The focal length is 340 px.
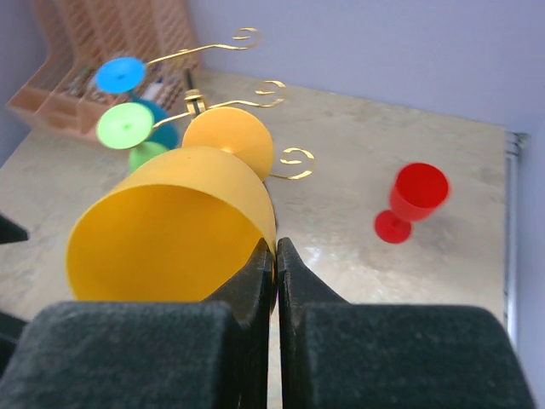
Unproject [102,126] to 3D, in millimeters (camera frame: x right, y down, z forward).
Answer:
(-237, -111, 447)

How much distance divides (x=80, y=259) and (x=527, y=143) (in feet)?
2.898

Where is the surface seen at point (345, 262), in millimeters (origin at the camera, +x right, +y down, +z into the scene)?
(127, 102, 634)

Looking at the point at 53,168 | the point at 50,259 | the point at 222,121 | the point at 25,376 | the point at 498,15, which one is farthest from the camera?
the point at 53,168

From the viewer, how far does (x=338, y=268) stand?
2.066 ft

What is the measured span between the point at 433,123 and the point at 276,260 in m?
0.777

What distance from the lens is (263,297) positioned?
84 mm

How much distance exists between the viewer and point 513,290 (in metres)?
0.605

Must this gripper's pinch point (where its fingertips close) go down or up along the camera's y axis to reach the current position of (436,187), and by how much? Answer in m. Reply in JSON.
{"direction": "up", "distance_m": 0.051}

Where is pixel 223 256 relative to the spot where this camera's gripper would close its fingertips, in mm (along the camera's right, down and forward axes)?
(-29, 10, 37)

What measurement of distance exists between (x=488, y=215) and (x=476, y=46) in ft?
1.073

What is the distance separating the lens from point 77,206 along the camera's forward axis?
0.711 metres

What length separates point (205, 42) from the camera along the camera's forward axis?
83.0 cm

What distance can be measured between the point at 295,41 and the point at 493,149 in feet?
1.645

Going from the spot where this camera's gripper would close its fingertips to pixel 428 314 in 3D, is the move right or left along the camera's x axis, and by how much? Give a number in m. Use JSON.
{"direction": "right", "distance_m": 0.017}

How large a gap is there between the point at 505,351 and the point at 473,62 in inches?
31.02

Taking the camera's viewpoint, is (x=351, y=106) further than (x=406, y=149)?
Yes

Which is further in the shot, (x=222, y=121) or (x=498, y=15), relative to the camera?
(x=498, y=15)

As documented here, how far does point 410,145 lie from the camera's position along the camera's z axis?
0.747 meters

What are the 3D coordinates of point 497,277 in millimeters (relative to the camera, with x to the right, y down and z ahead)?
(405, 126, 609)

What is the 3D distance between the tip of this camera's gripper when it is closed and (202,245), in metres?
0.056

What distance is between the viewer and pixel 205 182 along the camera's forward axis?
123 millimetres

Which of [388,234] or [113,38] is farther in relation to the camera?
[113,38]

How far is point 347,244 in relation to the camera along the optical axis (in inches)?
25.63

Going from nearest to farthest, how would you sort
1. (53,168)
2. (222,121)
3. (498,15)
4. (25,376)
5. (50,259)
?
(25,376) → (222,121) → (498,15) → (50,259) → (53,168)

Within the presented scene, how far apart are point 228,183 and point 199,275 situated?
0.226 ft

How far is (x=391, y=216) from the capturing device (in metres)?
0.666
